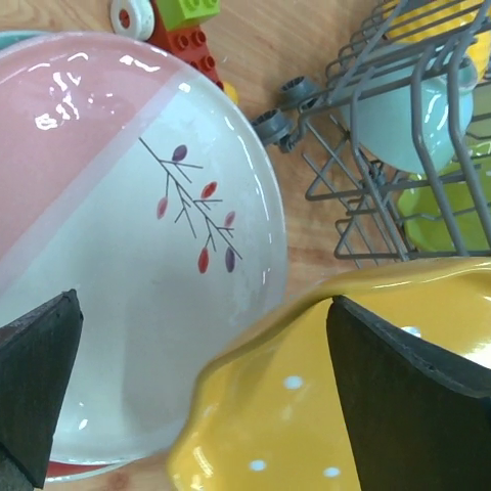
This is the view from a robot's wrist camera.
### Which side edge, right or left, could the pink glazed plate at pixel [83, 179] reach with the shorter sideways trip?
Left

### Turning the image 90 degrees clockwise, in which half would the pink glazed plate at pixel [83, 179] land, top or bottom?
Top

